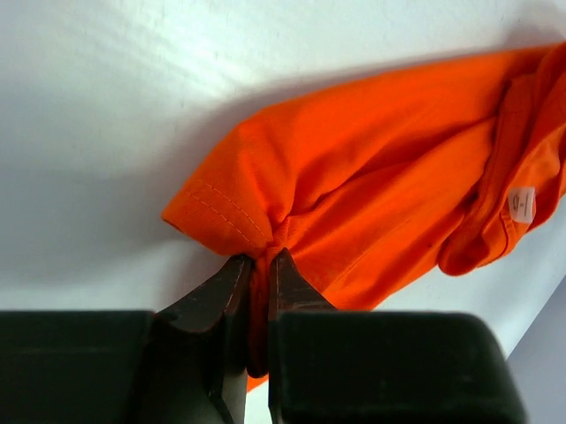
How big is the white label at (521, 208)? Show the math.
Physical span ~ 2.6 cm
Edge pixels: (521, 187), (521, 222)
Span in the image = 222 - 187 = 35 px
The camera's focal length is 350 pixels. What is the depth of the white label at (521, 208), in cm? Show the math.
Distance from the camera = focal length * physical span / span in the image = 350 * 2.6 / 35 = 26.0 cm
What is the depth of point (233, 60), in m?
0.129
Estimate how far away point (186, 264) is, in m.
0.159
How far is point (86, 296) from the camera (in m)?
0.138
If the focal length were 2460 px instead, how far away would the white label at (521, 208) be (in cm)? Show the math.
Distance from the camera = focal length * physical span / span in the image = 2460 * 2.6 / 35 = 182.7 cm
